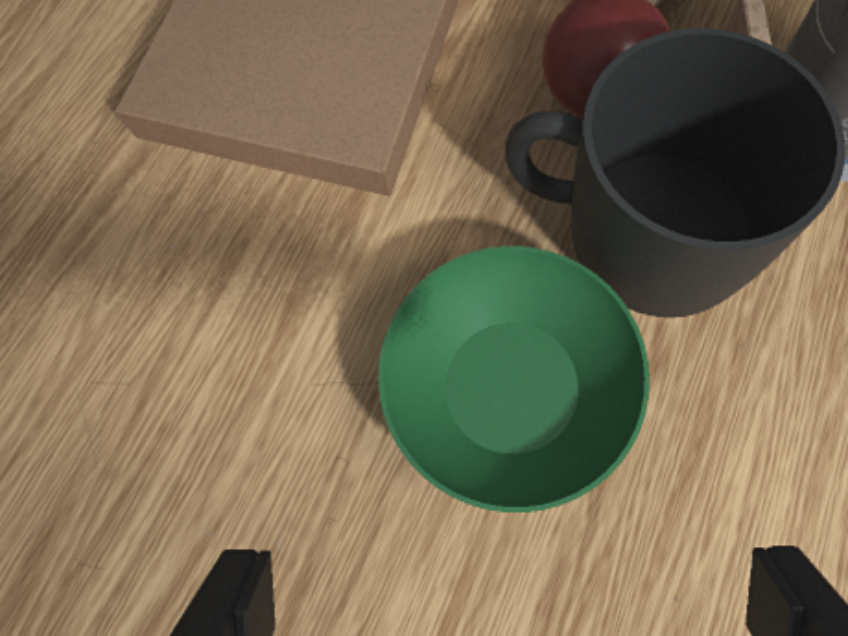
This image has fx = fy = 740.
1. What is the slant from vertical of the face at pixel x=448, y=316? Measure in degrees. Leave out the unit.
43
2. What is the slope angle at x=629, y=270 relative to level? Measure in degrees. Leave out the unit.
88
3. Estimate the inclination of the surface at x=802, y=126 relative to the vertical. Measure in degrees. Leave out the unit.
0
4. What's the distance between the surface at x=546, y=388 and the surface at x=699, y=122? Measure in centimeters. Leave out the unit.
12.8
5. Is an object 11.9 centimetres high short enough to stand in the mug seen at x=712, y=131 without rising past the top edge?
Nope
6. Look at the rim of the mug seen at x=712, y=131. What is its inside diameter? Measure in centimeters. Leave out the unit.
8.1
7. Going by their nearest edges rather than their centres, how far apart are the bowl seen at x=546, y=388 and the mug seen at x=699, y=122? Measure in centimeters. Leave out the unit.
0.5
